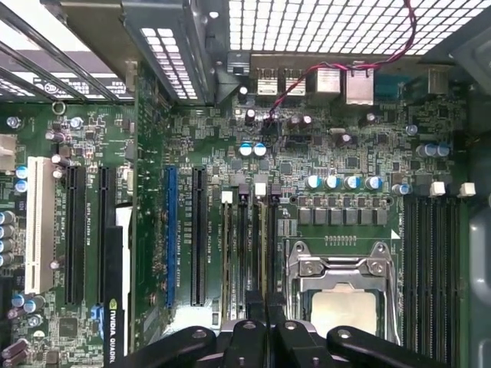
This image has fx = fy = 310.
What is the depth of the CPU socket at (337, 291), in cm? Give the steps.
Actual span ≈ 7.2 cm
Opposite edges: (287, 291), (395, 292)
Apparent span = √((395 - 287)² + (292 - 291)²) = 108 px
Depth = focal length × actual span / apparent span = 310 × 7.2 / 108 = 20.7 cm
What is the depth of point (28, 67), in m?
0.149
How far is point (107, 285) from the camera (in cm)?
13.4
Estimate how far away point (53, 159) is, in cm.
19.1
